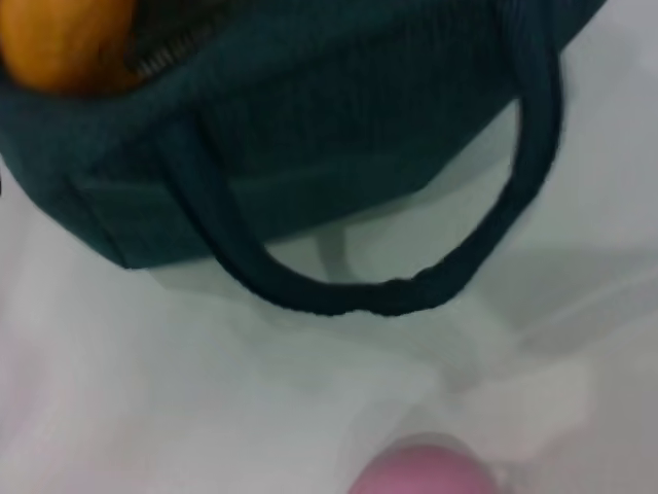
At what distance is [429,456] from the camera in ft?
0.959

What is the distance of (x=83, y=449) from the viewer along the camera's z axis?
12.55 inches

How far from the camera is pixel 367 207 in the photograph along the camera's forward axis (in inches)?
11.74

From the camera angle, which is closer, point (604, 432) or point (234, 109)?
point (234, 109)

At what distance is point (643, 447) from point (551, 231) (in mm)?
116

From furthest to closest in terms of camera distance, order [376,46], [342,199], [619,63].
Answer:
1. [619,63]
2. [342,199]
3. [376,46]

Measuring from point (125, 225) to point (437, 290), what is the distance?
12.8 centimetres

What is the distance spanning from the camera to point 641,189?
0.347m

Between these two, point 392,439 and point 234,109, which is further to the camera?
point 392,439

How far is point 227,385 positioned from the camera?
0.325m

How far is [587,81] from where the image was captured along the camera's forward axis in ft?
1.230

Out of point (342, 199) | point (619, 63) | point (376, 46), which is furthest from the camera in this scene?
point (619, 63)

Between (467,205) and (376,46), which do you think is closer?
(376,46)

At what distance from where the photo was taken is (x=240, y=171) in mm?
221

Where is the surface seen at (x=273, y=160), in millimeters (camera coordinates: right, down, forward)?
(-22, -31, 220)

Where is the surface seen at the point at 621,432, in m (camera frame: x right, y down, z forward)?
(0.137, 0.088, 0.301)

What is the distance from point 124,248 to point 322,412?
4.97 inches

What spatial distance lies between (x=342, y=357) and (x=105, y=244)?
13.2 cm

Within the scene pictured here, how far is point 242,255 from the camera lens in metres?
0.214

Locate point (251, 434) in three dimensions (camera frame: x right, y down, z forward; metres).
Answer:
(-0.042, 0.093, 0.314)

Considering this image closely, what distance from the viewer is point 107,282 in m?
0.353

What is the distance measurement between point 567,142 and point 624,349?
121 millimetres

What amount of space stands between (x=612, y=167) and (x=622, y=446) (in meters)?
0.151
